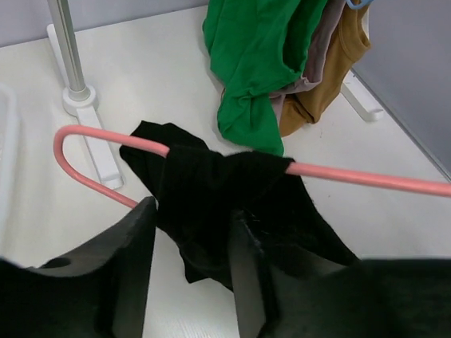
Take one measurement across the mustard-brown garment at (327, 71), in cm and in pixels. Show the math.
Actual size ≈ 21.5 cm
Edges: (285, 135), (361, 21)
Size in the image = √((361 - 285)² + (135 - 21)²) = 137 px
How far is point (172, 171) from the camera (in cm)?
12.9
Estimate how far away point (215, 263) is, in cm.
15.7
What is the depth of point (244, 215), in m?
0.120
